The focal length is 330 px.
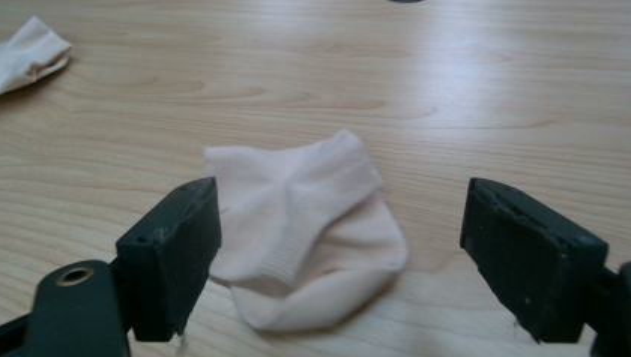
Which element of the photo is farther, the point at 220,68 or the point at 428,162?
the point at 220,68

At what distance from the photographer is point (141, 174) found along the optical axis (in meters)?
0.196

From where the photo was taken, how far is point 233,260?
0.515 feet

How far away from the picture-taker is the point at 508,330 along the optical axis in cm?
12.8

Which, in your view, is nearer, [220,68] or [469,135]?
[469,135]

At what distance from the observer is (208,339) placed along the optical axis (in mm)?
137

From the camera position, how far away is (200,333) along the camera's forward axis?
0.138 metres

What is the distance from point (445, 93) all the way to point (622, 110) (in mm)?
100

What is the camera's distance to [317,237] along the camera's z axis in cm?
16.0

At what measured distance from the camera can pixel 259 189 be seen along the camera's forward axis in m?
0.181

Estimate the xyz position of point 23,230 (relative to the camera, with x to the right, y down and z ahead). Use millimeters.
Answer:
(-162, 29, 180)

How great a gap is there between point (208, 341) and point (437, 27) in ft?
0.889

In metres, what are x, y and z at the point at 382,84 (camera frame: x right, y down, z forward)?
(0.046, -0.065, 0.226)

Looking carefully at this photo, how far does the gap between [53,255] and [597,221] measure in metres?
0.269

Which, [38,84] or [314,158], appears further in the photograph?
[38,84]

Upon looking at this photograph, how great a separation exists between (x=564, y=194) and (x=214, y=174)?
0.186 metres

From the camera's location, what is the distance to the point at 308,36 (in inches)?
10.76

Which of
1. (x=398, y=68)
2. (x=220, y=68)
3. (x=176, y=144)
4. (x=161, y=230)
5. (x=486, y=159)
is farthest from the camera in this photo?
(x=220, y=68)

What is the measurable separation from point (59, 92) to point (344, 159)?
239 millimetres

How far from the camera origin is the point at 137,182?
0.193 metres

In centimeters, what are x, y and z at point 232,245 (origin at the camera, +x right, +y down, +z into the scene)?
(-4.1, 3.3, 16.2)

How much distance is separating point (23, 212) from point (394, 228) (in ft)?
0.687

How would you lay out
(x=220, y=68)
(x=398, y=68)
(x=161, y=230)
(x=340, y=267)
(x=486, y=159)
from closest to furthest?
1. (x=161, y=230)
2. (x=340, y=267)
3. (x=486, y=159)
4. (x=398, y=68)
5. (x=220, y=68)
